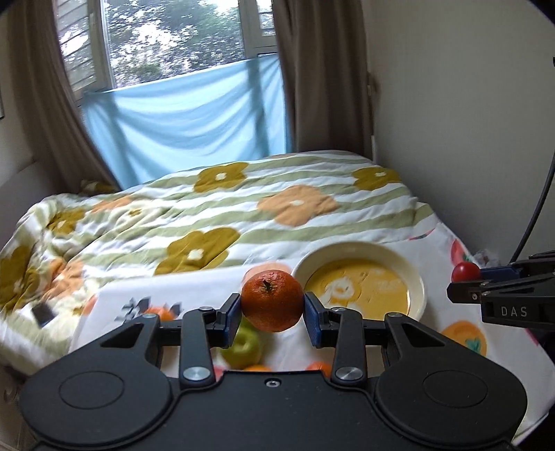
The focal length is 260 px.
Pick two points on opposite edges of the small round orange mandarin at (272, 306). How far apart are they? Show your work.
Physical span ≈ 3.6 cm
Endpoints: (269, 270), (275, 332)
Apparent span = sqrt((275 - 269)^2 + (332 - 270)^2) = 62 px
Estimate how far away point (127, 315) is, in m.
0.379
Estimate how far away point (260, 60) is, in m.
1.288
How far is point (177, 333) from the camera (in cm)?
9.7
